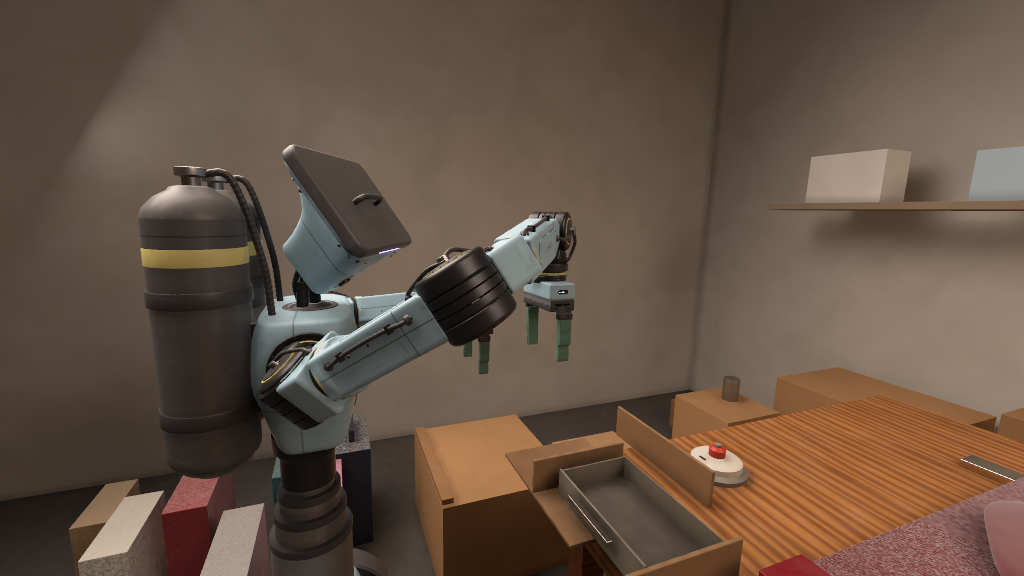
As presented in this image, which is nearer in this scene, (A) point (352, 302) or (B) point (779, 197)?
(A) point (352, 302)

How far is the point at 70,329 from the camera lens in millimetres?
1914

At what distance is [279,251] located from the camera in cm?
216.7

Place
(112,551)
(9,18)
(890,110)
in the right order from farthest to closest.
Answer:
(890,110)
(9,18)
(112,551)

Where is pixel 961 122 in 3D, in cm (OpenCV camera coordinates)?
(190.2, -70.0, 185.5)

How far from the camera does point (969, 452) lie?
3.698 ft

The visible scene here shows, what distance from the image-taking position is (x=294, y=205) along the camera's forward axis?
2.158 meters

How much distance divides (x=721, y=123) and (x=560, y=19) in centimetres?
131.7

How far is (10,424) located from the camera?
1.892 meters

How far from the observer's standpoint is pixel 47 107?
69.74 inches

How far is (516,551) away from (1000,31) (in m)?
2.743

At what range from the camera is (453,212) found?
8.063 feet

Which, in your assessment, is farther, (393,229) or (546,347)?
(546,347)

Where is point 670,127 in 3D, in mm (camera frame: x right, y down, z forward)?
(1050, -1063, 2904)

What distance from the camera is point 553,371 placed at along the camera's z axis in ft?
9.440

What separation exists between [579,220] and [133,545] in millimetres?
2437

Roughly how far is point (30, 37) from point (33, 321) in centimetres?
114.4

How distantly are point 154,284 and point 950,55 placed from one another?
2883 mm

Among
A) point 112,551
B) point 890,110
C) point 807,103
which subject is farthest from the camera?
point 807,103

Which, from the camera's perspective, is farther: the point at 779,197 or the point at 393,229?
the point at 779,197

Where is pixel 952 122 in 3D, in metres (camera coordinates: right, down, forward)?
(1.890, -0.710, 1.882)

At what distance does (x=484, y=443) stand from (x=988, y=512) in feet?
4.740

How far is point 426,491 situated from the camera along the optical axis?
5.565 feet
